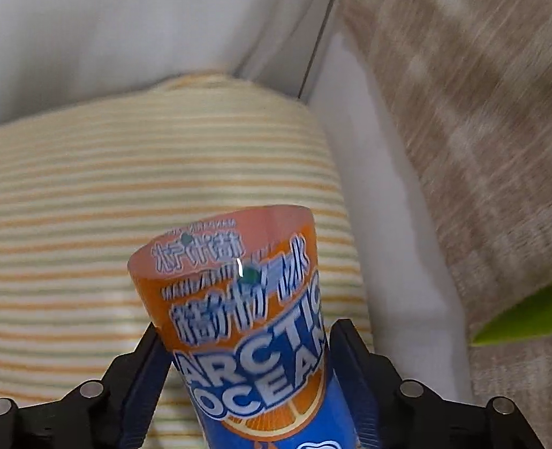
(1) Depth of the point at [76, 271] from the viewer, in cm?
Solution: 16.3 centimetres
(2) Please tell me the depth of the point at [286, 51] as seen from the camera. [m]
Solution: 0.276 metres
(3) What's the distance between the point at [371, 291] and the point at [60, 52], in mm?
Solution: 312 millimetres
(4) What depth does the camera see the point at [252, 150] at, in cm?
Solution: 21.7 centimetres
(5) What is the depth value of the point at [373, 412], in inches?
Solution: 2.8 inches
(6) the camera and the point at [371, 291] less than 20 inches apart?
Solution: Yes
